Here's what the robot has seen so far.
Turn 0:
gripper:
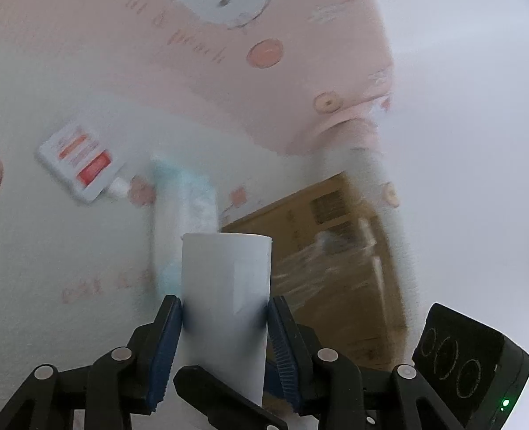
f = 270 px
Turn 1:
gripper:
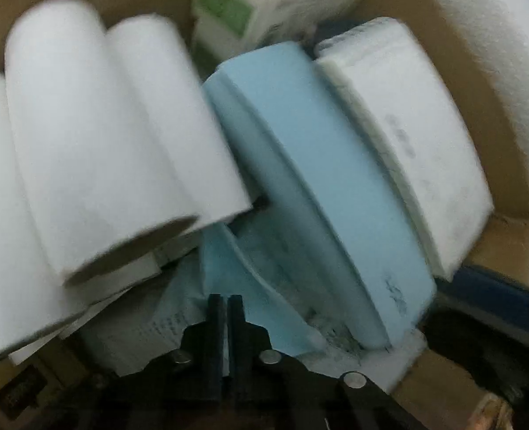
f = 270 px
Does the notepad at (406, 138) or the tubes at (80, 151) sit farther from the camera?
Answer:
the notepad
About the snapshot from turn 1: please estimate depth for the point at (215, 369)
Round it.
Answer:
7cm
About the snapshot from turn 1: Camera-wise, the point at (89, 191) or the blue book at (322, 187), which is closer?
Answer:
the point at (89, 191)
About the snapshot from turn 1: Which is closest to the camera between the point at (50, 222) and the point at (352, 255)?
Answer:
the point at (50, 222)
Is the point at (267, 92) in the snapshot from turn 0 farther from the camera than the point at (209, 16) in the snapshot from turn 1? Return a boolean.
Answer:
true
